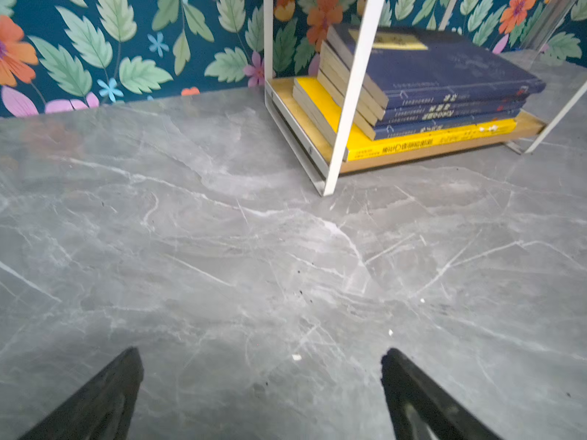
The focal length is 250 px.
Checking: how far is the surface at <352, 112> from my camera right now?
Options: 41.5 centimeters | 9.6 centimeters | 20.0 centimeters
20.0 centimeters

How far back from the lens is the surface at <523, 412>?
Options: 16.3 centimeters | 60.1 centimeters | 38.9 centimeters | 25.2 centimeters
16.3 centimeters

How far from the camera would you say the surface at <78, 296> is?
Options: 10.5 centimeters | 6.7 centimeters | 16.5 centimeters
16.5 centimeters

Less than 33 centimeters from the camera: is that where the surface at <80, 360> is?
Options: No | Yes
Yes

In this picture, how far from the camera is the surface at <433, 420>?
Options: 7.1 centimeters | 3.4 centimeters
7.1 centimeters

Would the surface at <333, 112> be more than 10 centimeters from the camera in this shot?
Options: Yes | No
Yes

